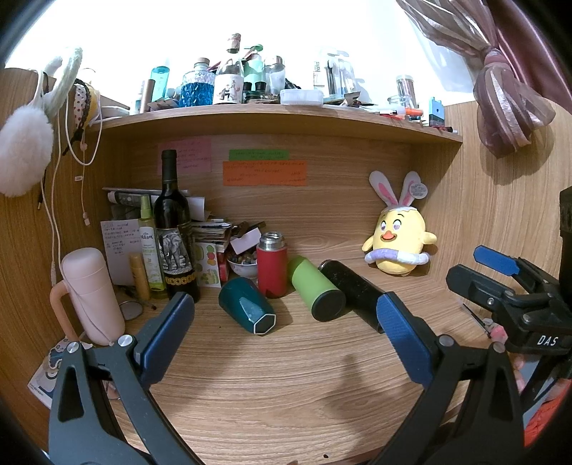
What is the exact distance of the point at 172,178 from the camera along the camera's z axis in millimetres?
341

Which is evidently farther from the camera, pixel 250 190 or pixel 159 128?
pixel 250 190

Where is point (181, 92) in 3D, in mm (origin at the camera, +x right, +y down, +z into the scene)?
(-182, -241, 294)

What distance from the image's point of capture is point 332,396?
0.210 meters

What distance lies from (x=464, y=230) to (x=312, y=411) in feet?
1.526

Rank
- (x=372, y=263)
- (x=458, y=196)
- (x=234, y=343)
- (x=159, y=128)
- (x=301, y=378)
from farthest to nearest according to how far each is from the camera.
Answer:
(x=372, y=263) → (x=458, y=196) → (x=159, y=128) → (x=234, y=343) → (x=301, y=378)

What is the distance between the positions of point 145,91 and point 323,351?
0.530 m

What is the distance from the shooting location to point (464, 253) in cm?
37.2

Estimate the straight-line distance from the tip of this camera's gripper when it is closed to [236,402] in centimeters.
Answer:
19.3

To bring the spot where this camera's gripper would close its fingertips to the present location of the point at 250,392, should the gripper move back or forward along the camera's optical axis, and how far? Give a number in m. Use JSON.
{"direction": "forward", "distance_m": 0.087}

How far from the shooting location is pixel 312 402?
0.203 meters

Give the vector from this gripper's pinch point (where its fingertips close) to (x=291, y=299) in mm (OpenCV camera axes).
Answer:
(12, 104, 303)

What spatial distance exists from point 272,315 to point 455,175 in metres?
0.495

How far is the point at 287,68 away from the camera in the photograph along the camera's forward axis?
0.466 metres

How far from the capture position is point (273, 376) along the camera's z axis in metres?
0.247

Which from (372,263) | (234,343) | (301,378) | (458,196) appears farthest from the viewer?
(372,263)

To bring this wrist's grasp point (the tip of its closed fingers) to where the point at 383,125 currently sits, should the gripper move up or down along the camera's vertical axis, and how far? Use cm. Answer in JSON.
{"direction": "up", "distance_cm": 22.2}

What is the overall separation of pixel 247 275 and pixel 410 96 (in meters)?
0.631

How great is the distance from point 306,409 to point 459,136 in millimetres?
573

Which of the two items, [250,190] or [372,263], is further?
[372,263]

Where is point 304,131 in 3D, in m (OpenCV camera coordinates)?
(0.042, -0.225, 0.458)

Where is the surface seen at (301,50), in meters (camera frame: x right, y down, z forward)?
(0.043, -0.504, 0.456)

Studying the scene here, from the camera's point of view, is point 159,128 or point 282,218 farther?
point 282,218

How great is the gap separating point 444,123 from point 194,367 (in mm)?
702

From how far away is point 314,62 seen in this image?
1.377 ft

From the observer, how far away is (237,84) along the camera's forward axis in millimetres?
301

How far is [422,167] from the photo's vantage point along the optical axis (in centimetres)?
50.5
